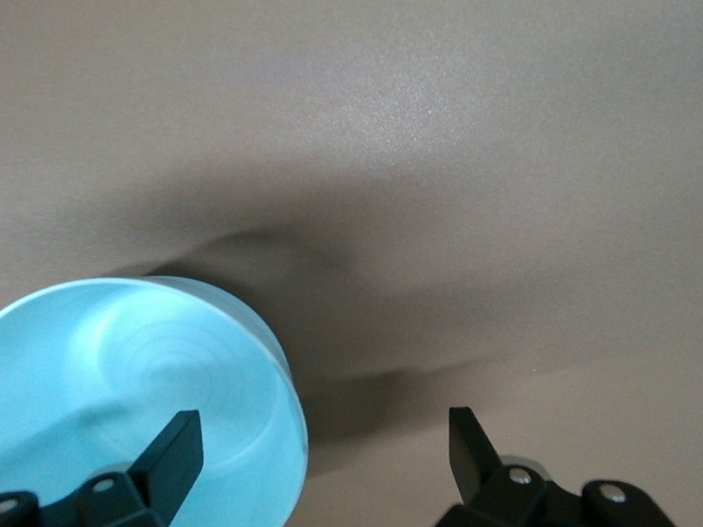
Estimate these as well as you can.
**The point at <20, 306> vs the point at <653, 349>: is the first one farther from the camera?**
no

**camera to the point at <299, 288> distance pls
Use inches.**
7.1 in

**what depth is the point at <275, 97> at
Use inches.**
6.3 in

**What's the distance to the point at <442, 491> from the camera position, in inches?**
7.9 in

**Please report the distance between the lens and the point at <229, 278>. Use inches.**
7.0 in

